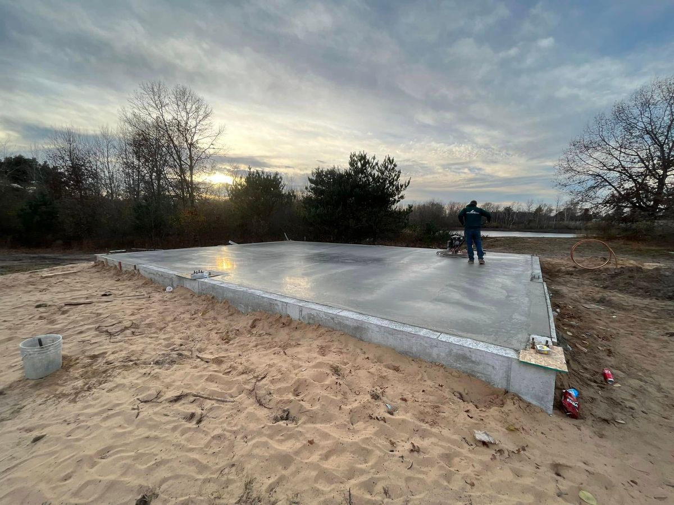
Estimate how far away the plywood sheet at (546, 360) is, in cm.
207.0
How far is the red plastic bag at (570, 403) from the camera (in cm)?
214.3
